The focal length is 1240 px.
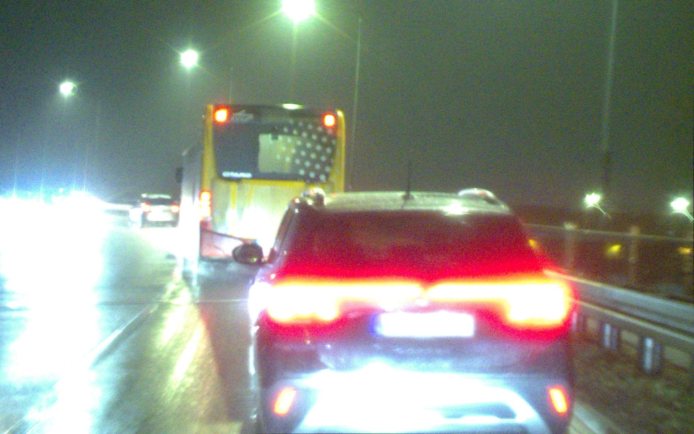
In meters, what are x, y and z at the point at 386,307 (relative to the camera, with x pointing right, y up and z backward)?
(0.19, -0.44, -5.77)

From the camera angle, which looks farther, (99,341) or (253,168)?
(253,168)

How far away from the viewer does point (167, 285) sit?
2024 cm

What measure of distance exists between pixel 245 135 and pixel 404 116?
1529 centimetres

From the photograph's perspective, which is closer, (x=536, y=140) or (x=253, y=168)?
(x=536, y=140)

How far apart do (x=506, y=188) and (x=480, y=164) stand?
0.24m

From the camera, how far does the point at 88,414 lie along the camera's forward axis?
8.61 metres

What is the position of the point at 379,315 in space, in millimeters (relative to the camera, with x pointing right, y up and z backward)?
(162, -477, -5764)

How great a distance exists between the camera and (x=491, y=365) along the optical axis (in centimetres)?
582

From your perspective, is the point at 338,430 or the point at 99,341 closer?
the point at 338,430

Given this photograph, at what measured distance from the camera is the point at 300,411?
5715 millimetres

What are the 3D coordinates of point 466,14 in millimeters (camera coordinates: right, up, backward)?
(576, 928, -5838)

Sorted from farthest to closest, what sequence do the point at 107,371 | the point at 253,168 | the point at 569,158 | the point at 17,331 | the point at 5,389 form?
the point at 253,168
the point at 17,331
the point at 107,371
the point at 5,389
the point at 569,158

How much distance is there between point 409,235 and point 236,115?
15.4 metres

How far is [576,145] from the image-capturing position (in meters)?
5.89

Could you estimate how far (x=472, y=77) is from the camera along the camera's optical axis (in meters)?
5.75

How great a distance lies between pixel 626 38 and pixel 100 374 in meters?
14.6

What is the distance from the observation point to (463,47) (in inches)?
223

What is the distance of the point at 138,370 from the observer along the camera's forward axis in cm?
1054

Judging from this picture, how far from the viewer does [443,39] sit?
5.80 meters

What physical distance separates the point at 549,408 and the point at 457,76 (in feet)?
5.22

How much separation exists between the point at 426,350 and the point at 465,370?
0.20 metres

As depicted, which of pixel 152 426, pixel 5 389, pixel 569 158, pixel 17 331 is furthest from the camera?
pixel 17 331
